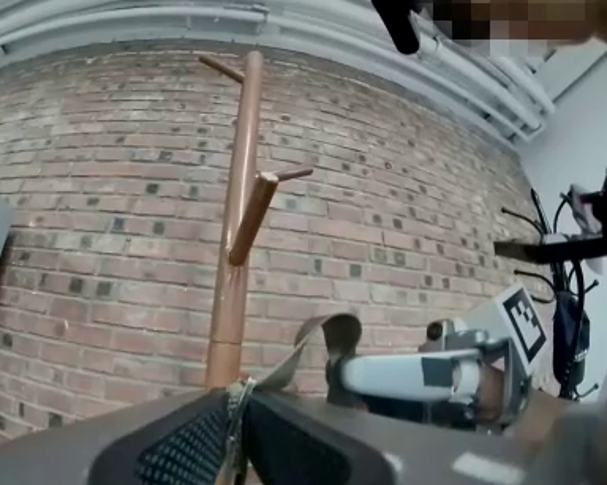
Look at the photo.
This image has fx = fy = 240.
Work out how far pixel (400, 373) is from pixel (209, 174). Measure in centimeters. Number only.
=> 66.0
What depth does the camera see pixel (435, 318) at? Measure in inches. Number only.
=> 28.5
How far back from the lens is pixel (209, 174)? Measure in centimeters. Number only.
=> 63.7
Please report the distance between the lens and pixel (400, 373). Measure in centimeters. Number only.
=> 13.3
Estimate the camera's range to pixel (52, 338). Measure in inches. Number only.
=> 13.1
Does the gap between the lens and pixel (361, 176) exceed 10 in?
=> yes
